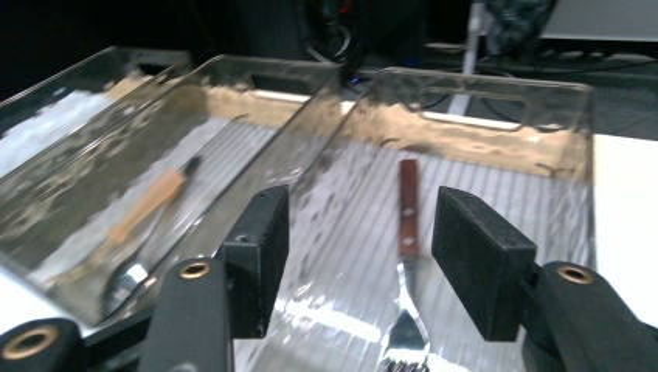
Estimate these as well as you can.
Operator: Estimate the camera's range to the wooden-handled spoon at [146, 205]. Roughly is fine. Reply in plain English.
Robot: The depth of the wooden-handled spoon at [146, 205] is 315 mm.
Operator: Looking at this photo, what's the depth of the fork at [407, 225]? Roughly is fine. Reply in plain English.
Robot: The depth of the fork at [407, 225] is 258 mm.
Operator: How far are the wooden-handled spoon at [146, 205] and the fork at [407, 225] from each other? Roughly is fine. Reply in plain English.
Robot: Measured point to point, the wooden-handled spoon at [146, 205] and the fork at [407, 225] are 238 mm apart.
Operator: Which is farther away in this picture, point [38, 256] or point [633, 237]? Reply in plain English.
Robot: When point [38, 256] and point [633, 237] are compared by camera distance, the farther is point [38, 256].
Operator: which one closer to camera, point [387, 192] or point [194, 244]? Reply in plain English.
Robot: Of point [387, 192] and point [194, 244], the shallower in depth is point [194, 244].
